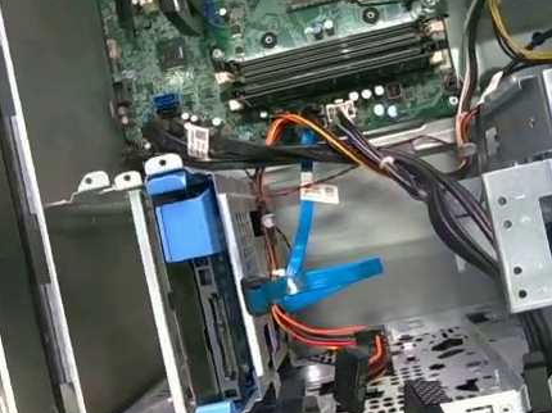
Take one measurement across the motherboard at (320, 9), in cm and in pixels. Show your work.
True size ≈ 25.3 cm
Opposite edges: (101, 19), (444, 4)
Apparent size = √((444 − 101)² + (19 − 4)²) = 343 px
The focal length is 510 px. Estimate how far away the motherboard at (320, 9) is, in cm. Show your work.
Depth = focal length × true size / apparent size = 510 × 25.3 / 343 = 37.6 cm
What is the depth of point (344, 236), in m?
0.39
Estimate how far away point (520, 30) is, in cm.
36.7
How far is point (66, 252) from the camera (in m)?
0.28
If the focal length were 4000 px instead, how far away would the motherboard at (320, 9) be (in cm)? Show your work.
Depth = focal length × true size / apparent size = 4000 × 25.3 / 343 = 295.0 cm
